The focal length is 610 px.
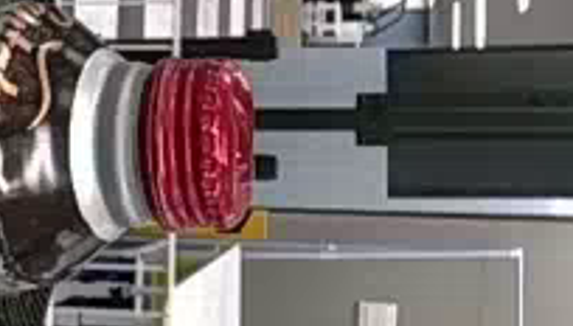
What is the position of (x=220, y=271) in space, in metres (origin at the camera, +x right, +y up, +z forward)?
(-0.150, -0.244, 1.381)

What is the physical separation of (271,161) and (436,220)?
2.277ft

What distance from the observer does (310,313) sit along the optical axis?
203.9 centimetres

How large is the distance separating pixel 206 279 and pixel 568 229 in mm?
1237

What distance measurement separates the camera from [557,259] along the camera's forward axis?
1.919 m

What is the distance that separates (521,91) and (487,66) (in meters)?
0.087

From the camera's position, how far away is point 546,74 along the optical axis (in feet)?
4.098

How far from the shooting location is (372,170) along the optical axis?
79.92 inches

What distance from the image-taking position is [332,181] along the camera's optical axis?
2047 mm

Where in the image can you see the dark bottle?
(29, 178)

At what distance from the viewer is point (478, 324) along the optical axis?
75.87 inches

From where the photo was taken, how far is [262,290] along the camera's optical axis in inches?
81.77

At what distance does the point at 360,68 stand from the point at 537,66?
2.684 feet

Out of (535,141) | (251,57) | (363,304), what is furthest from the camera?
(363,304)

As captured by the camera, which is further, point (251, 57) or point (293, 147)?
point (293, 147)

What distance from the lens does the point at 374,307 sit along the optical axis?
1995 mm

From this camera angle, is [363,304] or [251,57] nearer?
[251,57]

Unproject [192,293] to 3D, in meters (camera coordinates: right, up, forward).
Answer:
(-0.181, -0.250, 1.171)
